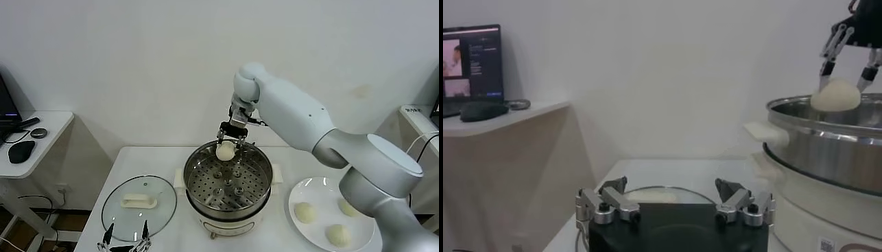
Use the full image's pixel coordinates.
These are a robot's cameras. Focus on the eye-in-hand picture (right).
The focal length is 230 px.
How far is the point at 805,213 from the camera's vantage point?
0.301m

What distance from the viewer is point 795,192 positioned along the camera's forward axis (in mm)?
309

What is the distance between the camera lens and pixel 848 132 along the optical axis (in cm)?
23.9

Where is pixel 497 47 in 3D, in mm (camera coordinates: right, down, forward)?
(-539, -268, 732)

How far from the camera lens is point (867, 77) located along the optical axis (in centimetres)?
39.9

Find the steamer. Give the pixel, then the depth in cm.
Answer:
(827, 144), 25.6 cm

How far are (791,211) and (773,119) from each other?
13.6 cm

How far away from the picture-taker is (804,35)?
603 millimetres

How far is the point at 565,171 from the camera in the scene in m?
0.827

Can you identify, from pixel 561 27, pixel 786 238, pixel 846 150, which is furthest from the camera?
pixel 561 27

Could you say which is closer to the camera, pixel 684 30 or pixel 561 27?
pixel 684 30

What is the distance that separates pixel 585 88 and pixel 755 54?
530 mm

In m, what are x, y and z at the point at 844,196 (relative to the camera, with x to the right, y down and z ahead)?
(0.207, 0.075, 0.254)

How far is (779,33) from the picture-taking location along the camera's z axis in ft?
2.003

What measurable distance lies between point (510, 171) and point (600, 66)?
0.559 metres

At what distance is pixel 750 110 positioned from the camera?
2.184ft

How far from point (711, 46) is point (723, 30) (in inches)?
2.03
